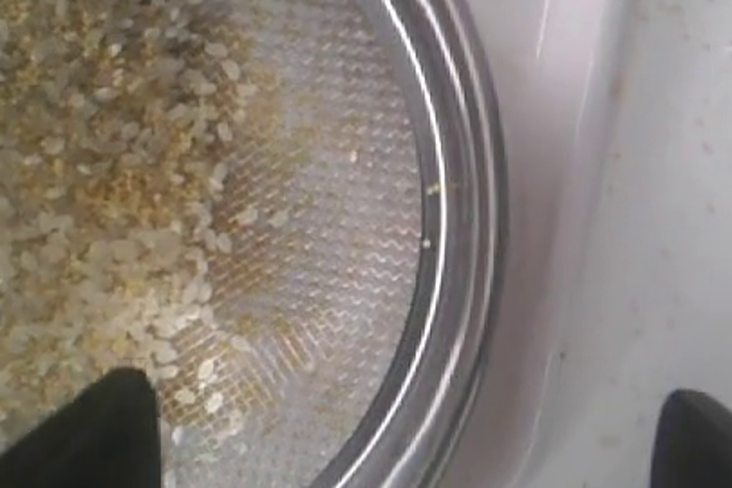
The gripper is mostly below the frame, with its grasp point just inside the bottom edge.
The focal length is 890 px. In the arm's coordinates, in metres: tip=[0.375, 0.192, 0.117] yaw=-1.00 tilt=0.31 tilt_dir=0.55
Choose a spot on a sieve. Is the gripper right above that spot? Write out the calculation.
Sieve: pixel (358, 295)
Going straight down, the gripper lands at: (406, 357)
Offset right in the picture ≈ -0.012 m
Offset up in the picture ≈ 0.014 m
Picture right, in the arm's axes = (cos(yaw), sin(yaw)) = (cos(-1.00), sin(-1.00)) = (0.540, -0.841)
Picture up, in the arm's axes = (-sin(yaw), cos(yaw)) = (0.841, 0.540)
Move = offset right * picture right + offset up * picture up = -0.012 * (0.540, -0.841) + 0.014 * (0.841, 0.540) = (0.005, 0.018) m
Goal = tip + move = (0.375, 0.192) + (0.005, 0.018) = (0.380, 0.210) m
Length of the move = sqrt(0.005^2 + 0.018^2) = 0.019 m
Lined up (within 0.02 m)? 0.019 < 0.02, so yes
